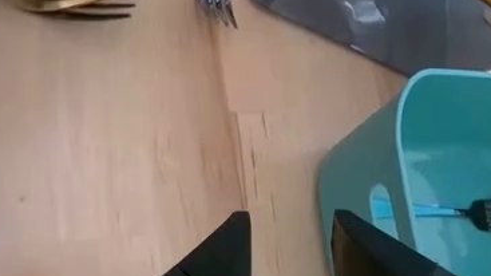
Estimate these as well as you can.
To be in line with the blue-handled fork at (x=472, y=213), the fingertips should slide 13.8 cm right.
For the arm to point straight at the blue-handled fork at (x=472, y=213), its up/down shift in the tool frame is 8.8 cm down.
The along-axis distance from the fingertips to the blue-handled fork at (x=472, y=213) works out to 16.7 cm.
